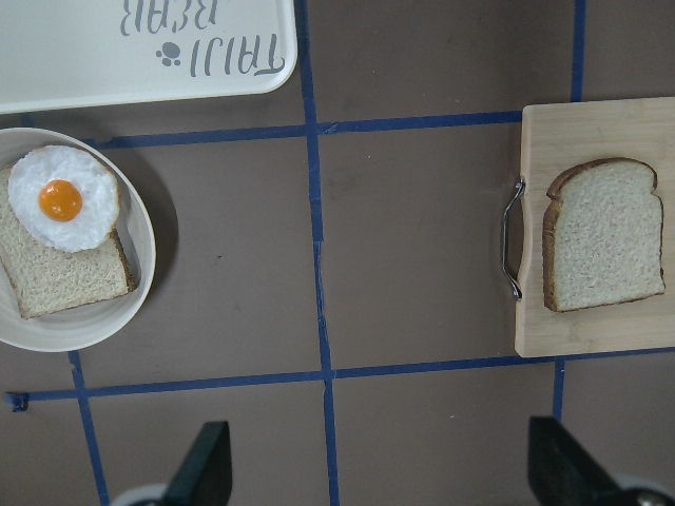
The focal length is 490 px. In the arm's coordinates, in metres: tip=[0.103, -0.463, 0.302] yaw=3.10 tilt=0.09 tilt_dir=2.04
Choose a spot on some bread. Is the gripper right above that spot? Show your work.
Bread: at (603, 216)
Going straight down, the gripper lands at: (340, 257)
Error right in the picture ≈ 0.234 m
Error up in the picture ≈ 0.035 m
Picture right, in the arm's axes = (cos(yaw), sin(yaw)) = (cos(3.10), sin(3.10)) = (-0.999, 0.042)
Picture up, in the arm's axes = (-sin(yaw), cos(yaw)) = (-0.042, -0.999)
Move = error right * picture right + error up * picture up = 0.234 * (-0.999, 0.042) + 0.035 * (-0.042, -0.999) = (-0.235, -0.025) m
Target = tip + move = (0.103, -0.463) + (-0.235, -0.025) = (-0.132, -0.488) m
Length of the move = sqrt((-0.235)^2 + (-0.025)^2) = 0.236 m
Lined up (within 0.02 m)? 0.236 >= 0.02, so no
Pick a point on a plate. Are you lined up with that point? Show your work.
Plate: at (78, 327)
Going straight down, the gripper lands at: (340, 257)
Error right in the picture ≈ -0.243 m
Error up in the picture ≈ -0.056 m
Picture right, in the arm's axes = (cos(yaw), sin(yaw)) = (cos(3.10), sin(3.10)) = (-0.999, 0.042)
Picture up, in the arm's axes = (-sin(yaw), cos(yaw)) = (-0.042, -0.999)
Move = error right * picture right + error up * picture up = -0.243 * (-0.999, 0.042) + (-0.056) * (-0.042, -0.999) = (0.245, 0.046) m
Target = tip + move = (0.103, -0.463) + (0.245, 0.046) = (0.348, -0.417) m
Length of the move = sqrt(0.245^2 + 0.046^2) = 0.249 m
Lined up (within 0.02 m)? 0.249 >= 0.02, so no
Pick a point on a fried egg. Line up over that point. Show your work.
Fried egg: at (64, 199)
Going straight down, the gripper lands at: (340, 257)
Error right in the picture ≈ -0.228 m
Error up in the picture ≈ 0.063 m
Picture right, in the arm's axes = (cos(yaw), sin(yaw)) = (cos(3.10), sin(3.10)) = (-0.999, 0.042)
Picture up, in the arm's axes = (-sin(yaw), cos(yaw)) = (-0.042, -0.999)
Move = error right * picture right + error up * picture up = -0.228 * (-0.999, 0.042) + 0.063 * (-0.042, -0.999) = (0.225, -0.073) m
Target = tip + move = (0.103, -0.463) + (0.225, -0.073) = (0.328, -0.536) m
Length of the move = sqrt(0.225^2 + (-0.073)^2) = 0.237 m
Lined up to begin with (within 0.02 m)? 0.237 >= 0.02, so no
